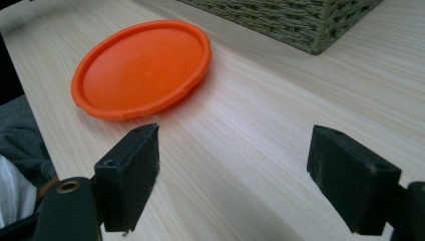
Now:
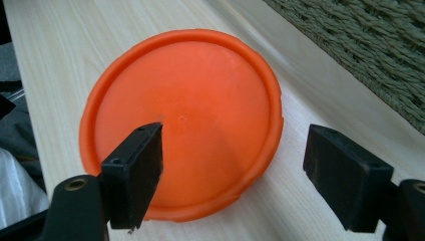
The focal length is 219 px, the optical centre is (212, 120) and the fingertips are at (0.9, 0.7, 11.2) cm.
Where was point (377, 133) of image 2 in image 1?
[275, 55]
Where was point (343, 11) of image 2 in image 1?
out of view
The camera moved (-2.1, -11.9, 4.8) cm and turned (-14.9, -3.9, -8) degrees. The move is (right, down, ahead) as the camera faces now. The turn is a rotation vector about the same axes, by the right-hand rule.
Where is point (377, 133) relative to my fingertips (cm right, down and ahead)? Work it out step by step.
Same point in image 1: (275, 55)
Lens distortion: small
Without the rotation = (275, 55) rotated by (14.9, 3.9, 8) degrees = (314, -4)
Shift in y = -4 - 133 = -137 px
Pixels from centre = -4 - 120 = -124 px
Depth = (focal length · move down - pixels from centre · move ahead) / shift = (219 · (-11.9) - (-124) · 4.8) / (-137) = (-2606.1 - (-595.2)) / (-137) = -2010.9 / (-137) = 14.7 cm
Right of the camera = (x - centre x) · depth / focal length = (377 - 212) · 14.7 / 219 = 11.1 cm
Down from the camera = (y - centre y) · depth / focal length = (133 - 120) · 14.7 / 219 = 0.9 cm
Offset = (right, down, depth) - fingertips = (11.1, 0.9, 14.7) - (0.9, 0.7, 11.2) = (10.2, 0.2, 3.5) cm
Between the fingers? no
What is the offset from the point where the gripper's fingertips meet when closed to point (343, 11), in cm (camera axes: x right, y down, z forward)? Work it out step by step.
Same point in image 1: out of view, so can't triangulate
Depth by eye ≈ 14.4 cm
Right of the camera = (x - centre x) · depth / focal length = (343 - 212) · 14.4 / 219 = 8.6 cm
Down from the camera = (y - centre y) · depth / focal length = (11 - 120) · 14.4 / 219 = -7.2 cm
Offset = (right, down, depth) - fingertips = (8.6, -7.2, 14.4) - (0.9, 0.7, 11.2) = (7.7, -7.9, 3.2) cm
Between the fingers? no
